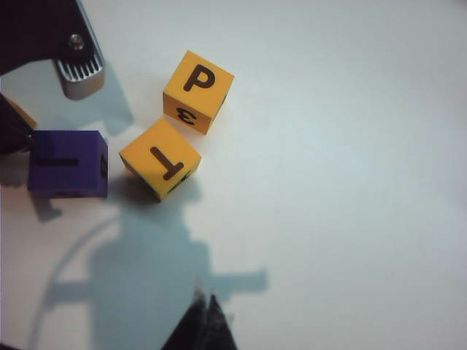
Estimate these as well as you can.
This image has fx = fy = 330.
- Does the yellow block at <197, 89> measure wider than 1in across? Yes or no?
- Yes
